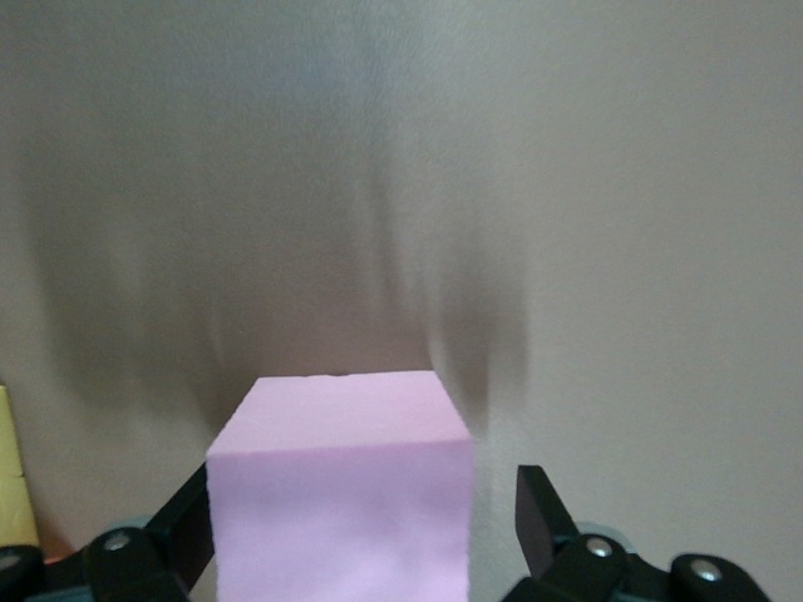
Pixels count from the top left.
Relative to where the jaws point in the wrist view, the pink block is 29 mm up.
The left/right displacement of the pink block relative to the tool tip is 4 mm to the left.
